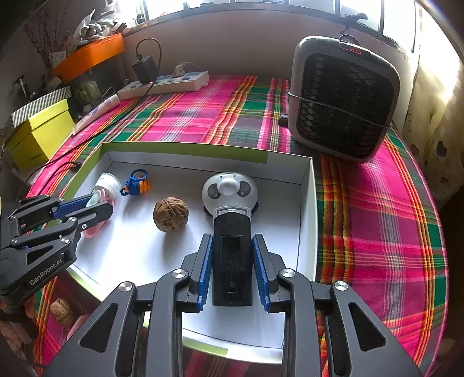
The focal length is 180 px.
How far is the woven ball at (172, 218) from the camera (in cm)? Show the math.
Actual size ≈ 2.5 cm
Edges: (164, 199), (177, 230)
Size in pixels = √((177 − 164)² + (230 − 199)²) = 34 px
Distance from the camera = focal length × actual size / size in pixels = 180 × 2.5 / 34 = 13.2 cm
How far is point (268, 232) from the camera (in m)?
0.137
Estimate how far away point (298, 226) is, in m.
0.137
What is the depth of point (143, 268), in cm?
12.4
